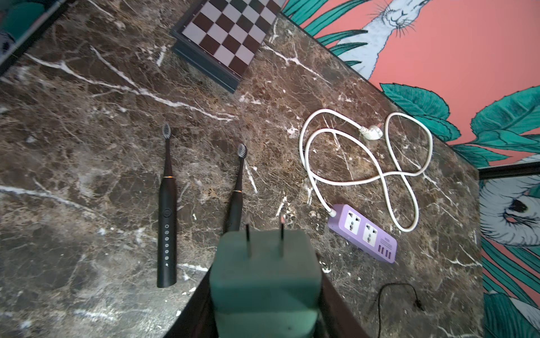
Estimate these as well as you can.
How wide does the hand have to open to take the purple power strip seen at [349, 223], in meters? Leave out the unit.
0.056
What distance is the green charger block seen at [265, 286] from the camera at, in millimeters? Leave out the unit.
65
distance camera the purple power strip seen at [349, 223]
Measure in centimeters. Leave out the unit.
36.8
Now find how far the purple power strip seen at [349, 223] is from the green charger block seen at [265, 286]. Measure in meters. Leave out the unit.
0.351
